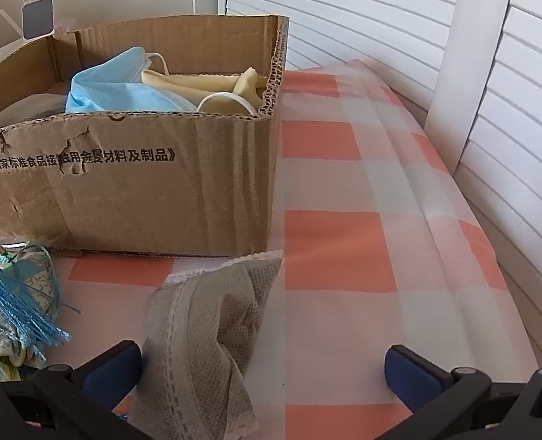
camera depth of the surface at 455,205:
23 cm
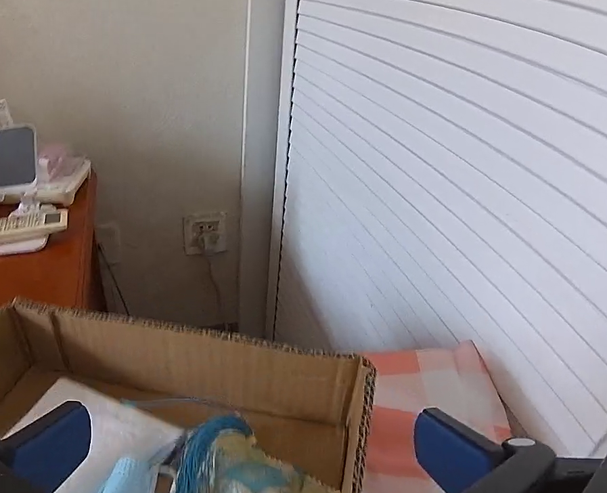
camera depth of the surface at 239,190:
97 cm
